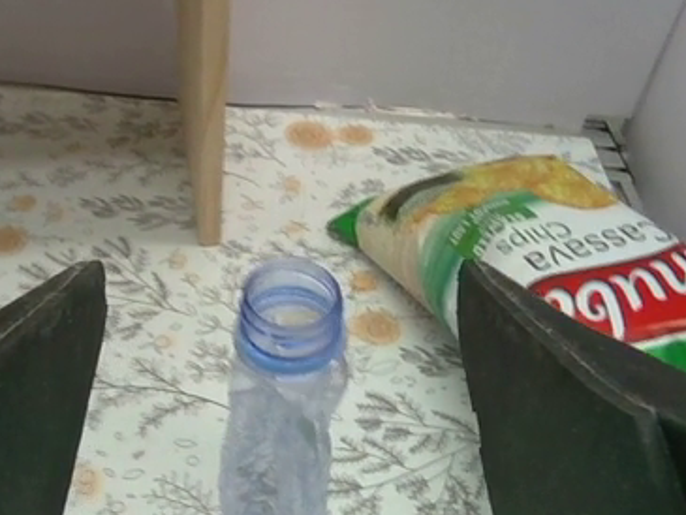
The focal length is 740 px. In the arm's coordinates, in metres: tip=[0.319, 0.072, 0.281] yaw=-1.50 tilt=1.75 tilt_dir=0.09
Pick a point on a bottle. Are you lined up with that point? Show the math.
Bottle: pixel (288, 373)
Where the gripper would land, going straight down: below the image
Gap right in the image ≈ 0.006 m
Gap up in the image ≈ 0.024 m
Image right, in the arm's axes = (cos(yaw), sin(yaw)) = (cos(-1.50), sin(-1.50)) = (0.071, -0.997)
Image up, in the arm's axes = (-sin(yaw), cos(yaw)) = (0.997, 0.071)
Move = gap right × image right + gap up × image up = 0.006 × (0.071, -0.997) + 0.024 × (0.997, 0.071) = (0.024, -0.004) m
Target = tip + move = (0.319, 0.072) + (0.024, -0.004) = (0.343, 0.068) m
Length of the move = √(0.024² + (-0.004)²) = 0.024 m
Lined up (within 0.02 m)? 0.024 ≥ 0.02, so no
